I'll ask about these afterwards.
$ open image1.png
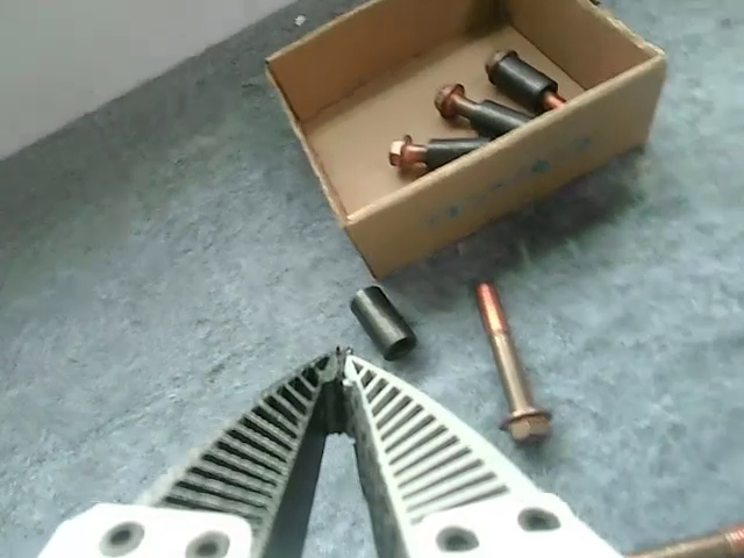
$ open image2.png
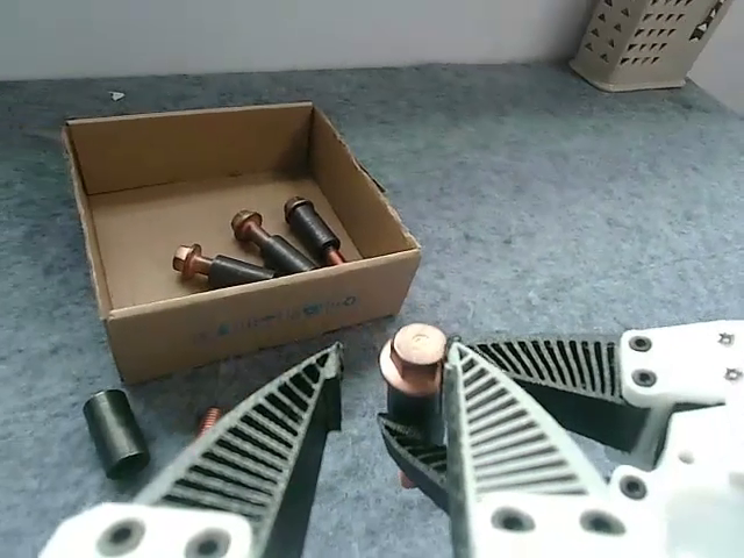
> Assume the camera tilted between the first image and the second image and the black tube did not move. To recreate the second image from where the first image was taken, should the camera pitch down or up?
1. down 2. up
2
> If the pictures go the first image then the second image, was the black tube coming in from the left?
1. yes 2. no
2
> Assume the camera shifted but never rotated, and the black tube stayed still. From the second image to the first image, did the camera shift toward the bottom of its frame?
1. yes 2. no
1
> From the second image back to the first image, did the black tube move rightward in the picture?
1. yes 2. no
1
